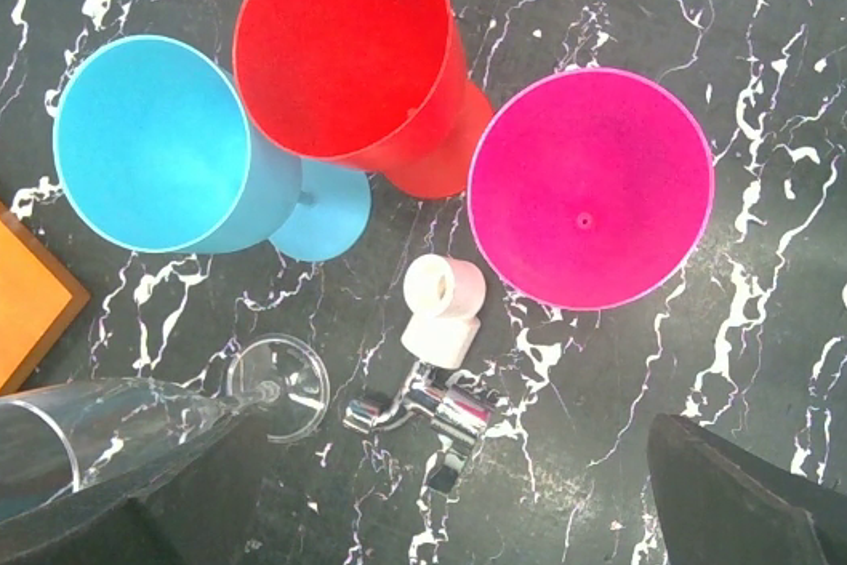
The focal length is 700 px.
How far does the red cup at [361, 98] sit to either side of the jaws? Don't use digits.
Left by forty-three millimetres.
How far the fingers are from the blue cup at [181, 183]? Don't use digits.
Two hundred thirty-nine millimetres.
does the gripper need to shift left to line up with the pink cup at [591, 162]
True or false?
False.
